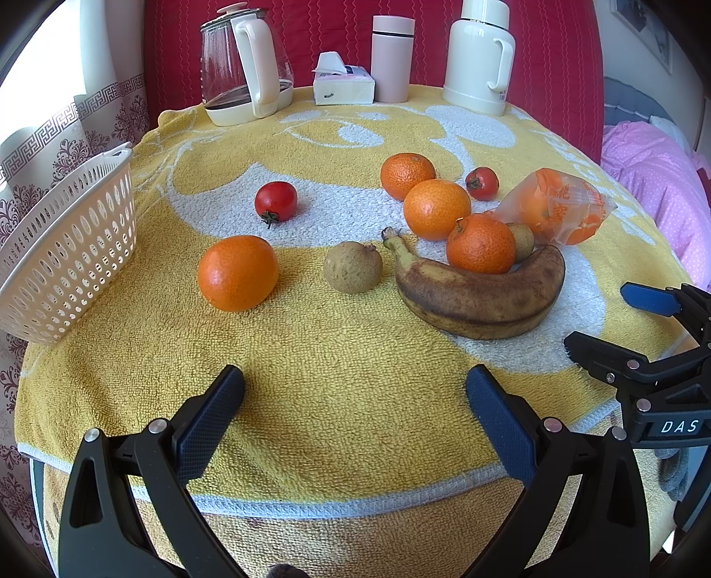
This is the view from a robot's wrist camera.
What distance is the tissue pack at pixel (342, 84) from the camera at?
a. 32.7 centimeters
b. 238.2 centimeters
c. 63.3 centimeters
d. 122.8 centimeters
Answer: a
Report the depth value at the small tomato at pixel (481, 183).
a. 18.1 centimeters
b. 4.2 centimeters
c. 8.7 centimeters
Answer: a
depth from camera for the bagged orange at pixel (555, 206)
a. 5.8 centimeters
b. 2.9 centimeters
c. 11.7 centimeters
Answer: c
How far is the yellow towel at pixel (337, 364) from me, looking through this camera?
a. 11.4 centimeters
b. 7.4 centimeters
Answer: a
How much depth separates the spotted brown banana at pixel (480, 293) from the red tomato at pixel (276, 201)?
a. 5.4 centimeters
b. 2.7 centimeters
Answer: a
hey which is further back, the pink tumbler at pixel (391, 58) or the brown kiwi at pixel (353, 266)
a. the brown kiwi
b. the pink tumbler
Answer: b
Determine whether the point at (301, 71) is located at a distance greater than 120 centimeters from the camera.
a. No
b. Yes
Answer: a
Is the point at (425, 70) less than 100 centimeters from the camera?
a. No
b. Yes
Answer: b
